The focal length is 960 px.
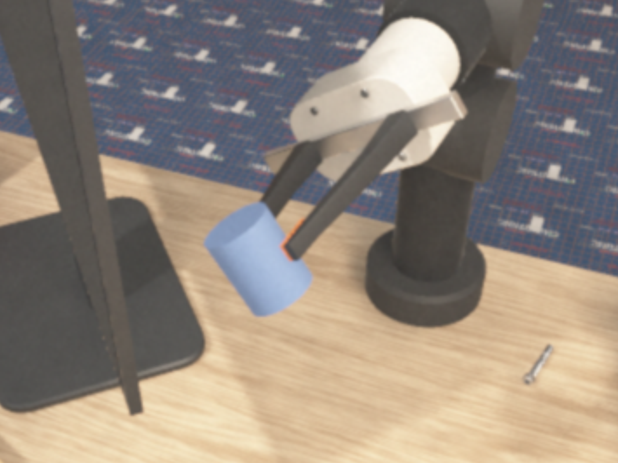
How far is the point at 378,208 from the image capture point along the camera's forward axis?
217.7 cm

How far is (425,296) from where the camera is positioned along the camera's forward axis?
0.757 m

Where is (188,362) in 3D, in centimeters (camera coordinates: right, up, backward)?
(-9.3, -10.2, -74.0)

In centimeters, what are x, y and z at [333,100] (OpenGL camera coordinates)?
(1.2, 6.7, -50.1)

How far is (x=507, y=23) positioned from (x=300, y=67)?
2.085m

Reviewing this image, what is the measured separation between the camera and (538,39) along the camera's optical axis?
272.0cm

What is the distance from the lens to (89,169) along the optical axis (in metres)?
0.414

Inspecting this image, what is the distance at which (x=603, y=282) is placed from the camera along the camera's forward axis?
0.821 m

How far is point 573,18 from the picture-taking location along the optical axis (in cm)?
280.4

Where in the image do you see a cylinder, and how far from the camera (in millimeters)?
(256, 260), 421 millimeters

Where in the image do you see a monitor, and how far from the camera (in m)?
(35,254), 0.826 m

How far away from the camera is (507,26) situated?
0.564 meters

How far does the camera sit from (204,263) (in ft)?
2.737
